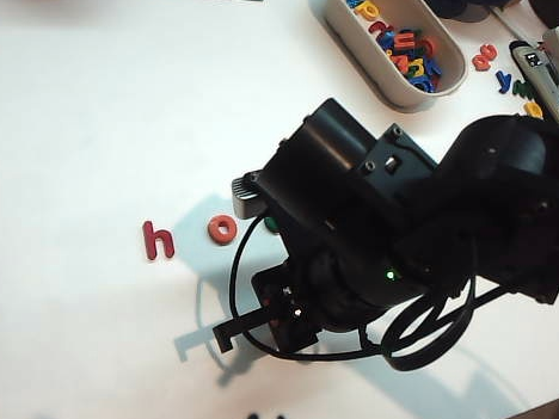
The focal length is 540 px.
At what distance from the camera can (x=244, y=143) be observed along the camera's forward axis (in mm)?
514

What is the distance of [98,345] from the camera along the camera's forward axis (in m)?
0.400

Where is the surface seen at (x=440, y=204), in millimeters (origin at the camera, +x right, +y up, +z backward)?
(68, 2, -225)

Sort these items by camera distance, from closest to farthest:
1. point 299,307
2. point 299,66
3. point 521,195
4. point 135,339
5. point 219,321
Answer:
point 521,195, point 299,307, point 135,339, point 219,321, point 299,66

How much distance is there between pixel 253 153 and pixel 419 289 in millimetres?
285

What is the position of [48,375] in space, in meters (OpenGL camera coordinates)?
(-0.157, -0.113, -0.382)

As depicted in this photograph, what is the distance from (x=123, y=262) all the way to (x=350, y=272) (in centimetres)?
21.2

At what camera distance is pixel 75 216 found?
43.3 cm

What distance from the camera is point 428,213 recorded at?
0.233m

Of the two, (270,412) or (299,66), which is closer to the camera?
(270,412)

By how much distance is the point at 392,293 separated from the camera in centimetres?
27.7

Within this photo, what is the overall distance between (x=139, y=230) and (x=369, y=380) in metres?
0.230

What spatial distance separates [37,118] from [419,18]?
1.395ft

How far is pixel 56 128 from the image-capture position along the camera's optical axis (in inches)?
17.99

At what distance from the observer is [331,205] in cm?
27.1

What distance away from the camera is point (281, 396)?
16.85 inches

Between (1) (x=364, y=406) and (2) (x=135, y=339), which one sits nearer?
(2) (x=135, y=339)

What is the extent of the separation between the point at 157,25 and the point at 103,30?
51mm

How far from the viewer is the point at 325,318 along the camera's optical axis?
35.1cm

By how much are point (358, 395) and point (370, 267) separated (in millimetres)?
220

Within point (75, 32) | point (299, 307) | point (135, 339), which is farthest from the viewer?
point (75, 32)

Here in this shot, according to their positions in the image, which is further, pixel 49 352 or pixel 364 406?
pixel 364 406

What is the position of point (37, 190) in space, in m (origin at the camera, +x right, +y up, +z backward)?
(-0.184, 0.014, -0.431)
